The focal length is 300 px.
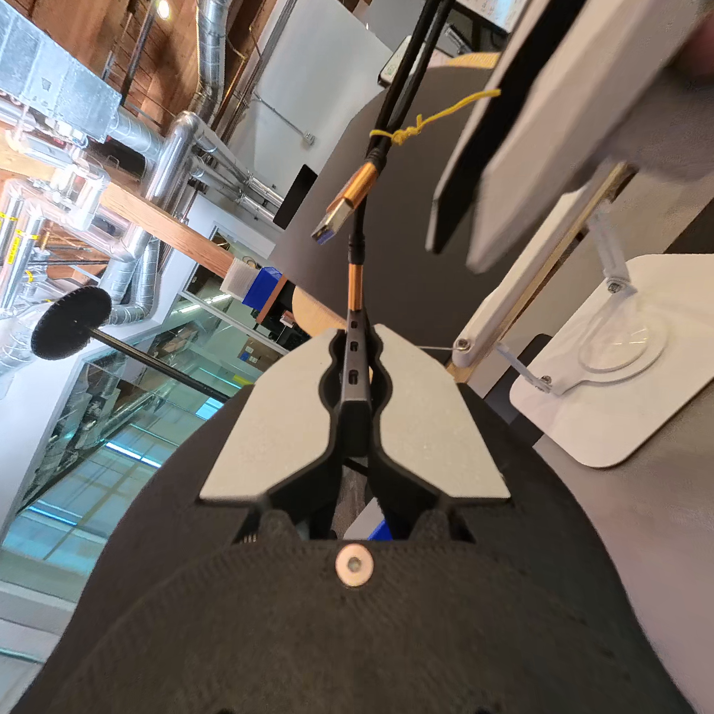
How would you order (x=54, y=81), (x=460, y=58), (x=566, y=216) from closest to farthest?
(x=566, y=216)
(x=460, y=58)
(x=54, y=81)

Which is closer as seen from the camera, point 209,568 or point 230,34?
point 209,568

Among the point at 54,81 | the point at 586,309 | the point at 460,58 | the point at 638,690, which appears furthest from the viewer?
the point at 54,81

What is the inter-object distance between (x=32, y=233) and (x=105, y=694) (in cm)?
312.9

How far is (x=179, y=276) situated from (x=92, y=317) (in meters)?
2.417

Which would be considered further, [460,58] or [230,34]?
[230,34]

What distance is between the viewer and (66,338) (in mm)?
1429

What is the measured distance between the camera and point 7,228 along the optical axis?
213.5 centimetres

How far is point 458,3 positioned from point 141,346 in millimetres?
4284

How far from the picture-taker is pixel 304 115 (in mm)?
3778

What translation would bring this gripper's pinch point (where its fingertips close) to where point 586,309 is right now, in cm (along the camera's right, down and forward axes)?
(28.7, -4.9, 23.3)

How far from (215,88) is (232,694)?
12.605ft

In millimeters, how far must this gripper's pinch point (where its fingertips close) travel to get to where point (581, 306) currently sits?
382

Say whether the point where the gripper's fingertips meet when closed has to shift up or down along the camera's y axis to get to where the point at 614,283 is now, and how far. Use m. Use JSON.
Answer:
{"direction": "up", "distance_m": 0.071}

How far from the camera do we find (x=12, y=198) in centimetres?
205.1

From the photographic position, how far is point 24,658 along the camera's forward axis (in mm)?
3142

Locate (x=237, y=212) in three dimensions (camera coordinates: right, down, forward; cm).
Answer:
(-159.4, -192.8, 400.7)

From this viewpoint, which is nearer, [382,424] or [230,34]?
[382,424]

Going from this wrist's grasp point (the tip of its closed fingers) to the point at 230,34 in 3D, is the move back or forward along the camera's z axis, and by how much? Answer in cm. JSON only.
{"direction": "forward", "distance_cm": 297.8}

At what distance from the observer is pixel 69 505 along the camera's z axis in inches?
170.58

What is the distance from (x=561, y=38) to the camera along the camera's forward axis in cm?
10.5

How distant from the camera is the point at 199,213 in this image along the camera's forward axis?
3.493 m

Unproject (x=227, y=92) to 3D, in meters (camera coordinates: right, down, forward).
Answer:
(-1.354, -2.768, 3.138)

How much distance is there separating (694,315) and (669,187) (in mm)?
217

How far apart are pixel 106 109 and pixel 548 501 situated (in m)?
2.778

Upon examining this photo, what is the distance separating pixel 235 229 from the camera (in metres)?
3.569

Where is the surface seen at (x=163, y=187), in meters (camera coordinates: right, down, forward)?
(-1.591, -1.393, 2.463)
